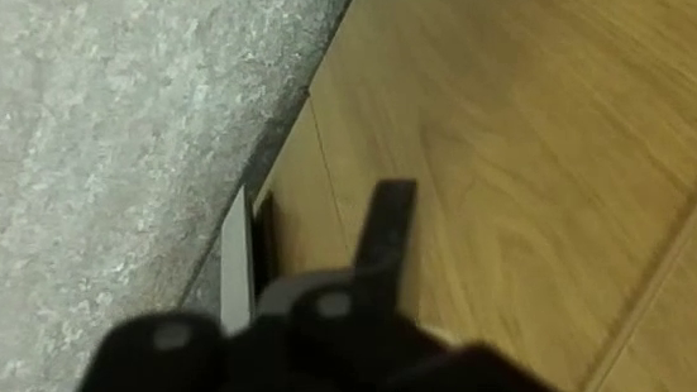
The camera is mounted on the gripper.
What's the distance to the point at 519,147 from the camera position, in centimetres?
approximately 41.8 centimetres
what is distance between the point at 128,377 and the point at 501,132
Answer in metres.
approximately 0.352 metres
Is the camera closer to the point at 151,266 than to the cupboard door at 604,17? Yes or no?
no
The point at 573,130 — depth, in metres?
approximately 0.374 metres
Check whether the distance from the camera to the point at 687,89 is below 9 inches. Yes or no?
no
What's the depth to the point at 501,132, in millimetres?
approximately 442 millimetres
